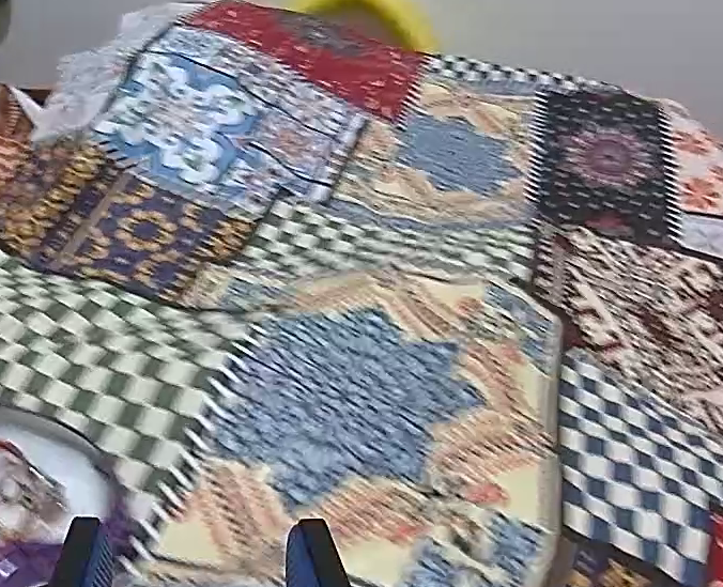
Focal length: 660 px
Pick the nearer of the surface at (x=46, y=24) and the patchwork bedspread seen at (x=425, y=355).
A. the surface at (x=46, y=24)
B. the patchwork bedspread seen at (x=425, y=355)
B

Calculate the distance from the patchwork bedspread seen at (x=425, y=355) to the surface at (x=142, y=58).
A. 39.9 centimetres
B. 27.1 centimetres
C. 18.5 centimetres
A

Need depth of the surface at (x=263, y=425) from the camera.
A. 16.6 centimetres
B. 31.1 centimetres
B

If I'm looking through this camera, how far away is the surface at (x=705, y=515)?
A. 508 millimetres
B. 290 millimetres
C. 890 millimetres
B

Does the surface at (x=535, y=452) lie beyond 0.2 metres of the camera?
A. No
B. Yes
B

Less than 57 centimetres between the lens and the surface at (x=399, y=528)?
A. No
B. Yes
B

